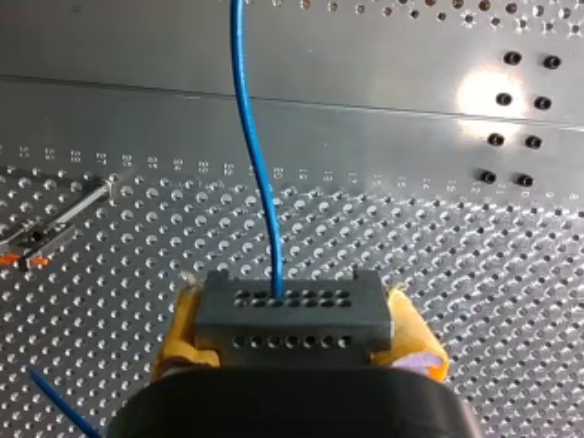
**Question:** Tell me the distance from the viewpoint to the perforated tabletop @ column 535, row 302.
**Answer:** 47.8 cm

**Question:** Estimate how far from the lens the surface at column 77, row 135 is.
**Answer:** 42.8 cm

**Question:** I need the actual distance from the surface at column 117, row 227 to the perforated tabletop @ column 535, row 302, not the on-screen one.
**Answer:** 36.1 cm

